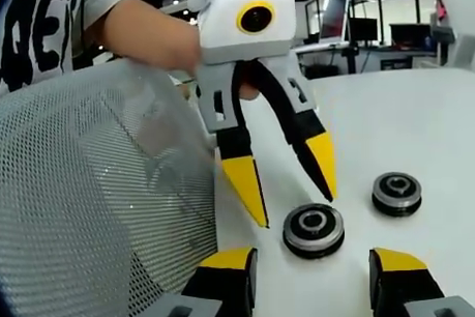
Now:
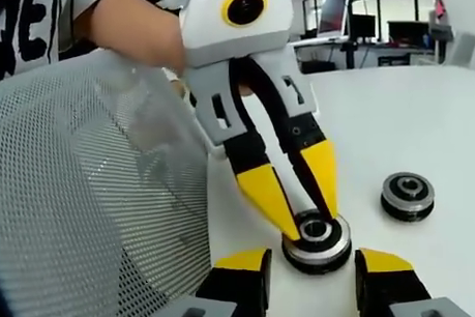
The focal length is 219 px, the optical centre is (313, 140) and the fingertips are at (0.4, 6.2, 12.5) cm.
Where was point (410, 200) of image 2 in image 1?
[398, 197]
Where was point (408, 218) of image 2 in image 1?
[396, 213]
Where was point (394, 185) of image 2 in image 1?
[384, 184]
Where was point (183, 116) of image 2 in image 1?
[190, 120]
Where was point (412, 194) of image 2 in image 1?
[400, 191]
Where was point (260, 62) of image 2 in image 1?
[268, 66]
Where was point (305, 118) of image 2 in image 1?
[308, 114]
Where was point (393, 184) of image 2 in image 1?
[383, 183]
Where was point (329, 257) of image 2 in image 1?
[324, 244]
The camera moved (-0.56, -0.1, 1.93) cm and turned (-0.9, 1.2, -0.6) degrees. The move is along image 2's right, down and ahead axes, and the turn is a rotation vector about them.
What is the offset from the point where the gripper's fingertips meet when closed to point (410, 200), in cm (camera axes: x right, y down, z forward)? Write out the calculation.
Match in image 1: (398, 197)
Lens distortion: too large to triangulate
Depth by eye ≈ 14.2 cm
Right of the camera ≈ 6.9 cm
Down from the camera ≈ 4.3 cm
Offset = (right, down, depth) - fingertips = (6.9, 4.3, 14.2) - (0.4, 6.2, 12.5) = (6.5, -1.9, 1.7) cm
Is that point where the fingertips would close? no
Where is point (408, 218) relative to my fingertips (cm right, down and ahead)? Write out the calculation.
Match in image 1: (396, 213)
Lens distortion: too large to triangulate
Depth by eye ≈ 13.9 cm
Right of the camera ≈ 6.8 cm
Down from the camera ≈ 5.5 cm
Offset = (right, down, depth) - fingertips = (6.8, 5.5, 13.9) - (0.4, 6.2, 12.5) = (6.4, -0.7, 1.4) cm
Is that point where the fingertips would close? no
